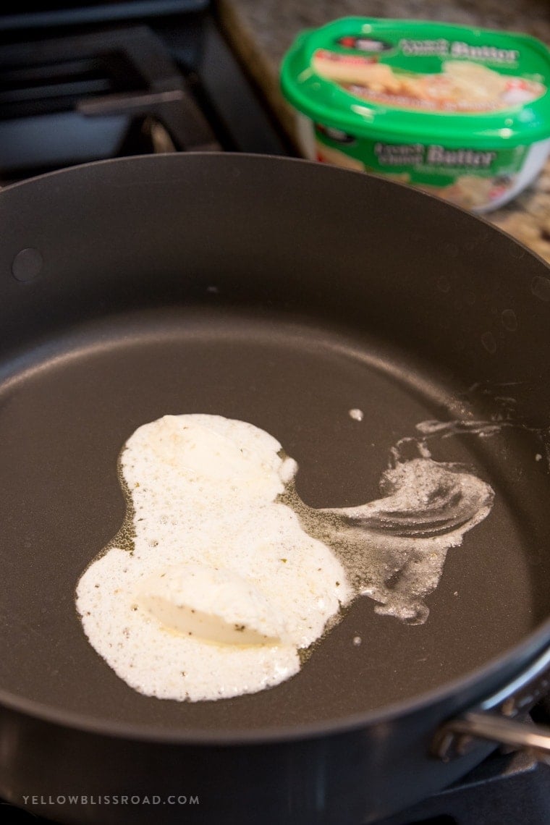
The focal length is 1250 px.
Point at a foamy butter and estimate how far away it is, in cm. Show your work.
Position in the image: (255, 559)
Edges: (77, 599), (489, 503)
Size in the image = sqrt((489 - 77)^2 + (599 - 503)^2) = 423 px
Actual size ≈ 16.0 cm
Distance from the camera = focal length * actual size / size in the image = 1250 * 16.0 / 423 = 47.3 cm
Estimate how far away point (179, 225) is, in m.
0.561
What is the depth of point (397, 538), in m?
0.483
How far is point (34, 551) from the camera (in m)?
0.475
